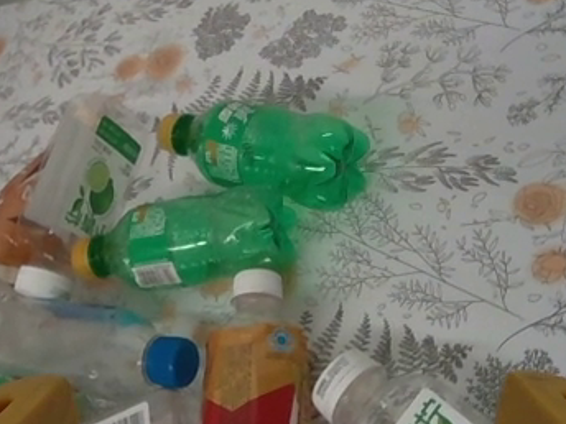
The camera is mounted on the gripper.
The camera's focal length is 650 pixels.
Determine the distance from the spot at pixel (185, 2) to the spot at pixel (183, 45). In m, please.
0.05 m

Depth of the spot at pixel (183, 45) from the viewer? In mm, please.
580 mm

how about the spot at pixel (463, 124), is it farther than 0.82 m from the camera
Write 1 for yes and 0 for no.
0

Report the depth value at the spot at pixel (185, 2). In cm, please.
61 cm

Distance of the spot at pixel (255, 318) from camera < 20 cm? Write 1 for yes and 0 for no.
0

